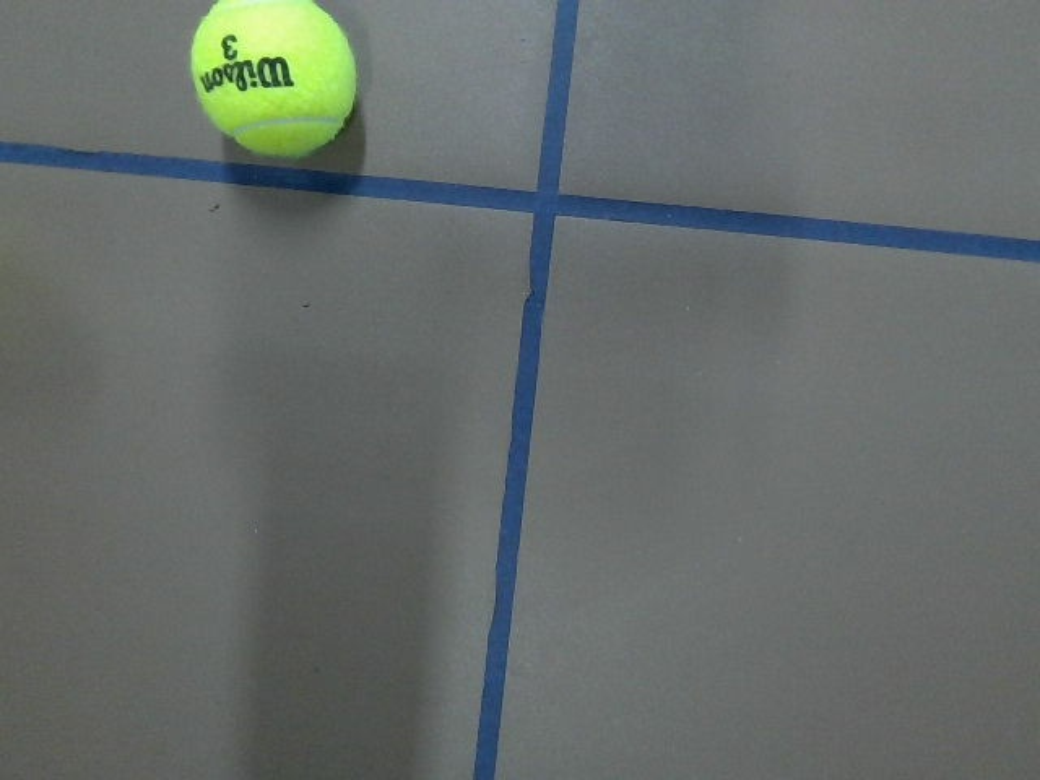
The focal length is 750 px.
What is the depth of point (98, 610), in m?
0.370
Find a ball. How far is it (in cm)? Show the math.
Position in the image: (272, 60)
Endpoints: (194, 78), (355, 78)
Size in the image = 355 − 194 = 161 px
Actual size ≈ 6.5 cm
Distance from the camera = focal length × actual size / size in the image = 750 × 6.5 / 161 = 30.3 cm
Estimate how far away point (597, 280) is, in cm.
35.7
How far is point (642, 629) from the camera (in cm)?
35.9
